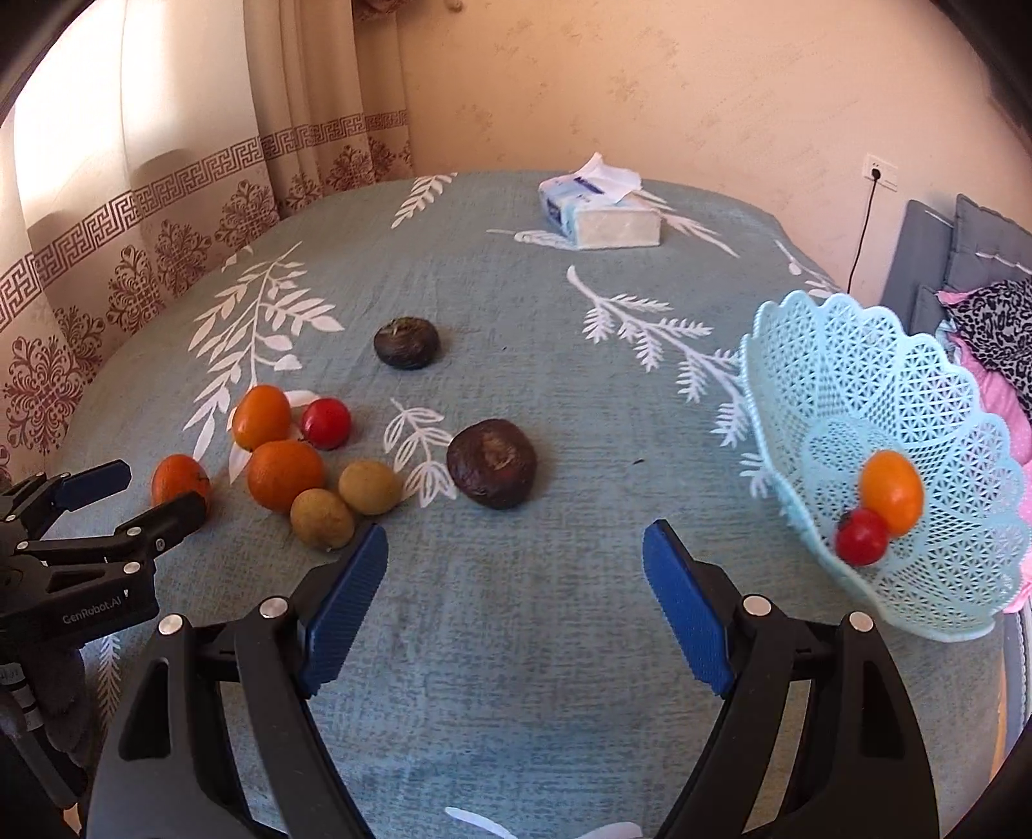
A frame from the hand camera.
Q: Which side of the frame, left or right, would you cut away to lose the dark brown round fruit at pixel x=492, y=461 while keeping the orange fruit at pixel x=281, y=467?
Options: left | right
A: right
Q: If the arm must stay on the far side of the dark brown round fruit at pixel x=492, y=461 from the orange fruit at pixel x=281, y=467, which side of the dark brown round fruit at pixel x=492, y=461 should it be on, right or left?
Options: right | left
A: right
